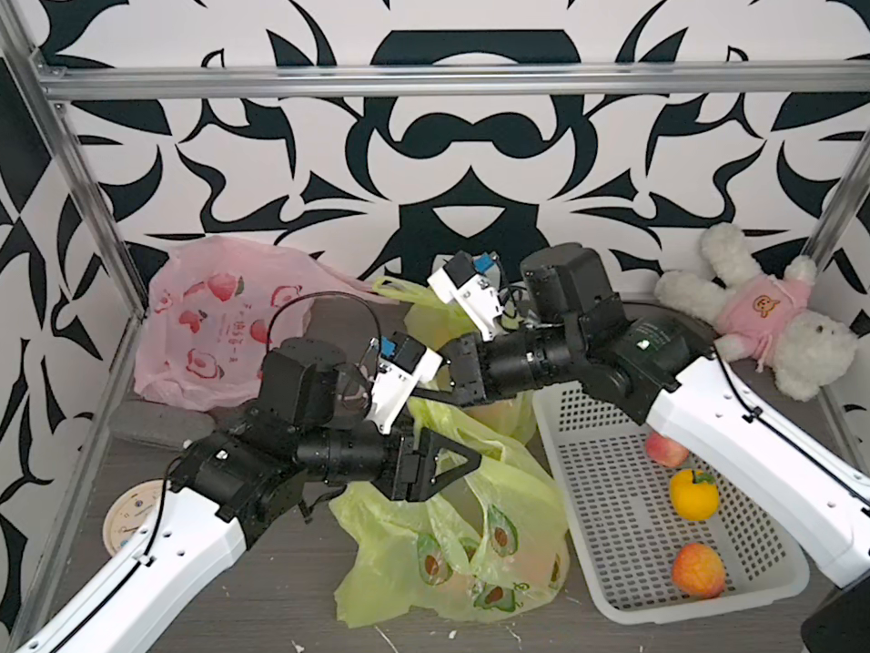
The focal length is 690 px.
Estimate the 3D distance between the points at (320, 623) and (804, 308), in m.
0.88
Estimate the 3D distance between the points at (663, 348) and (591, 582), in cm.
36.3
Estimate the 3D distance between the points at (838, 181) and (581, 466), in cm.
61.5
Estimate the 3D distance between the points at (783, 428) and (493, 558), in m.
0.32
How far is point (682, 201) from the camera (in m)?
1.14
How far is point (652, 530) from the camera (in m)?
0.95
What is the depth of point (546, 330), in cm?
62.4
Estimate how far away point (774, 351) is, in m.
1.08
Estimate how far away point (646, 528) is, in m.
0.95
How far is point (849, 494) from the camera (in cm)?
46.9
